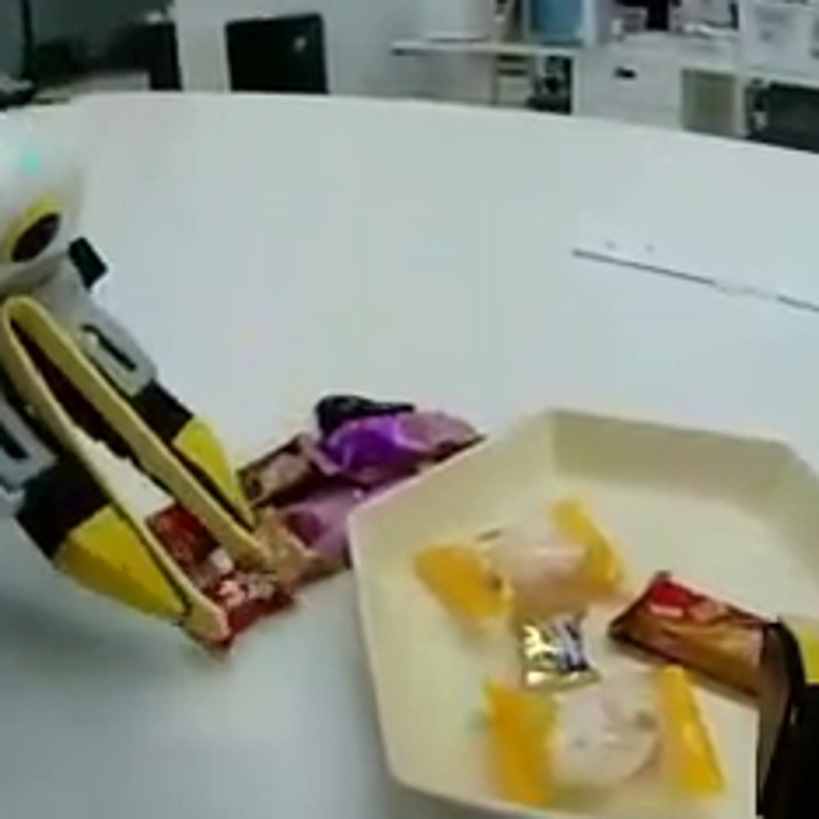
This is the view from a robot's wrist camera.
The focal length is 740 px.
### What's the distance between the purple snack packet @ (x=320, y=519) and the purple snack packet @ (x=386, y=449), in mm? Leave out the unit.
57

